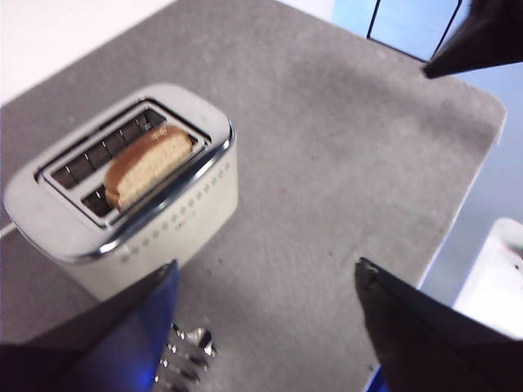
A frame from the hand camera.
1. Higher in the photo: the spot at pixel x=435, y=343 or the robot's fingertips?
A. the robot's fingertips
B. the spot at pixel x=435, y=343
A
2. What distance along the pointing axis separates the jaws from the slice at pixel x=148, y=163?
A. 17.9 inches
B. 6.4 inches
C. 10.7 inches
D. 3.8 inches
C
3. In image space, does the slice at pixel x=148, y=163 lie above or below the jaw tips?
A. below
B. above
B
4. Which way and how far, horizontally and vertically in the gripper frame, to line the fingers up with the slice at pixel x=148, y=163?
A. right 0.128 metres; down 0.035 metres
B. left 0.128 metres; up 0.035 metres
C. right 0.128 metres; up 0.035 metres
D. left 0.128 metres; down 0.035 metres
D
